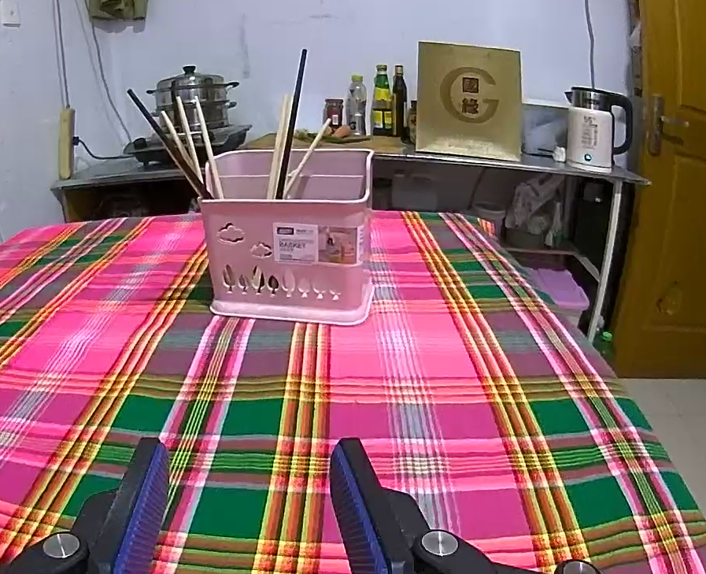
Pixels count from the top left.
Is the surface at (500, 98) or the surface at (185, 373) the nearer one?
the surface at (185, 373)

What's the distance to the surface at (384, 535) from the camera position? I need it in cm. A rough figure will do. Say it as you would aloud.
eight centimetres

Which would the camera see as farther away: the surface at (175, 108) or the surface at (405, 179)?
the surface at (405, 179)

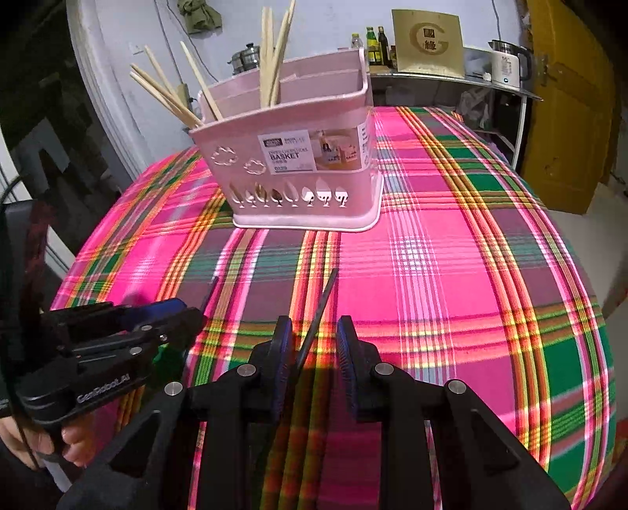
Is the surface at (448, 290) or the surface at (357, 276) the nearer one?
the surface at (448, 290)

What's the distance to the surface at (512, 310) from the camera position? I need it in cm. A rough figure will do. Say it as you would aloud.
twelve centimetres

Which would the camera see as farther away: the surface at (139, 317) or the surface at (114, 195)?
the surface at (114, 195)

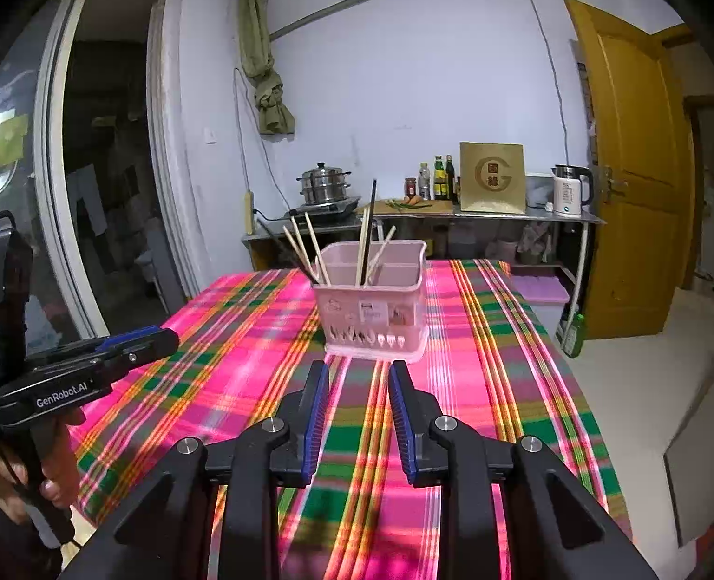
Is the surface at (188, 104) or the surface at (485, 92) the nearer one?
the surface at (188, 104)

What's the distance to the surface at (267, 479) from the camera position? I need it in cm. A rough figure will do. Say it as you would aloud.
six centimetres

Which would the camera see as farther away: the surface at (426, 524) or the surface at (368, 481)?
the surface at (368, 481)

